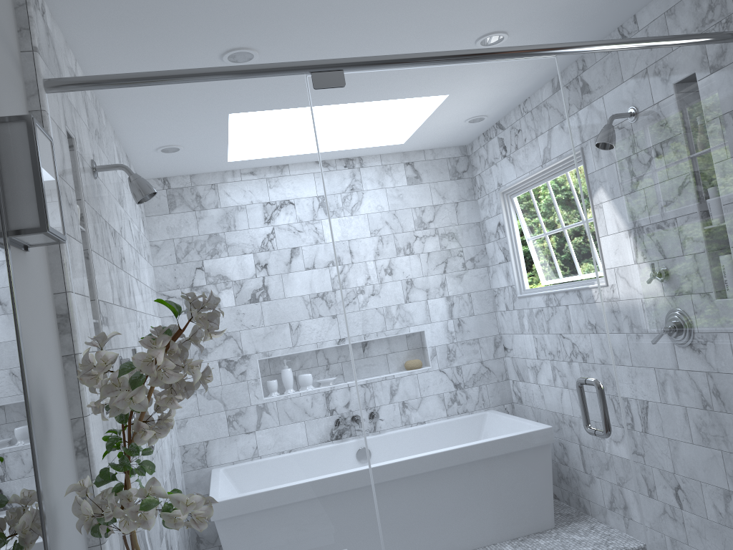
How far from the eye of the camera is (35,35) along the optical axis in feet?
5.56

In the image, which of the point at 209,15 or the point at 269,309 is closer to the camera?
the point at 209,15

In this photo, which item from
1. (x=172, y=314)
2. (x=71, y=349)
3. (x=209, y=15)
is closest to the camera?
(x=71, y=349)

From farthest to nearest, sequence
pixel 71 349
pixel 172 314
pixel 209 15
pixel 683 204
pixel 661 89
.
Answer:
pixel 172 314
pixel 661 89
pixel 683 204
pixel 209 15
pixel 71 349

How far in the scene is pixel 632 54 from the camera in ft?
19.8

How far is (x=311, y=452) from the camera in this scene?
18.1ft

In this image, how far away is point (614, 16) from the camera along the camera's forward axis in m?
2.69

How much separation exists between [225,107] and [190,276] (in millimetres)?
1728

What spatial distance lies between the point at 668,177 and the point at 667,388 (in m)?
1.87

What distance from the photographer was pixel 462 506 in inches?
182

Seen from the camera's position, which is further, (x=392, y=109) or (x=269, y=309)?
(x=392, y=109)

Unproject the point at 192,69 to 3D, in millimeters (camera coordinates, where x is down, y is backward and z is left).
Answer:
(-579, -1792, 490)

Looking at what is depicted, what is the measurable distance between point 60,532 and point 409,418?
4444mm

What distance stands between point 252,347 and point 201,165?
2.14m

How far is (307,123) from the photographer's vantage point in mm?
7020

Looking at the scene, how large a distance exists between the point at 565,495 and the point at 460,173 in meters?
3.50

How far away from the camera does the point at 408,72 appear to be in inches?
244

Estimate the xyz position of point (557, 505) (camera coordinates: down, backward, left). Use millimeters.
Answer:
(1838, -5071, -1524)

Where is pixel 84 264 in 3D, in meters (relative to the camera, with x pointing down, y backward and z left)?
(-0.08, -4.91, 2.19)

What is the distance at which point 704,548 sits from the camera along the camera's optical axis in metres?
4.19

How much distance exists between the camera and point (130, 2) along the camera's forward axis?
1.97m

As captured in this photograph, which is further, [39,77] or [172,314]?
[172,314]

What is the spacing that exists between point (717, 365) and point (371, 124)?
165 inches
